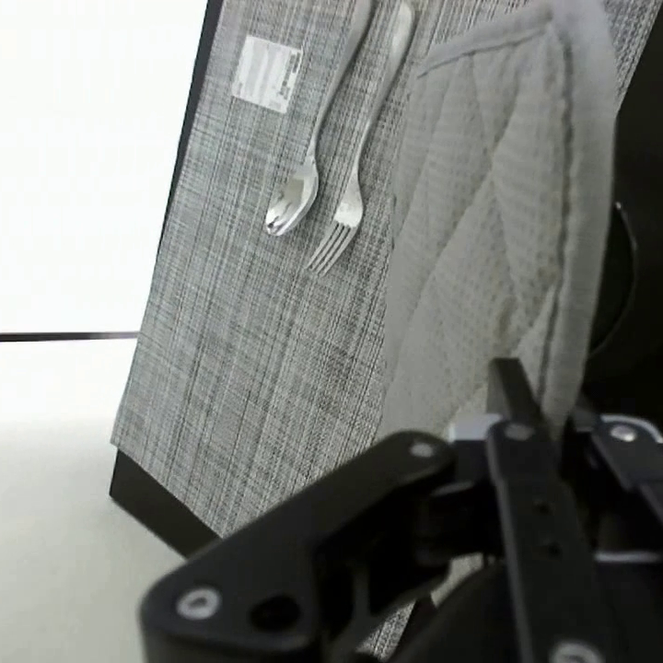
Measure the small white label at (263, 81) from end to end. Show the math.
Physical span ≈ 4.5 cm
Edge pixels: (257, 104), (275, 43)
Span in the image = √((275 − 257)² + (104 − 43)²) = 64 px
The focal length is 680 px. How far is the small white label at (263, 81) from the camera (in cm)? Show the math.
Distance from the camera = focal length × physical span / span in the image = 680 × 4.5 / 64 = 47.8 cm
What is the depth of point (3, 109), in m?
0.765
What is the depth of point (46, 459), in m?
0.662
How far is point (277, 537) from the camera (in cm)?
9.6
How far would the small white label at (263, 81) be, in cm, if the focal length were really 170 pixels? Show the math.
Distance from the camera = focal length × physical span / span in the image = 170 × 4.5 / 64 = 12.0 cm
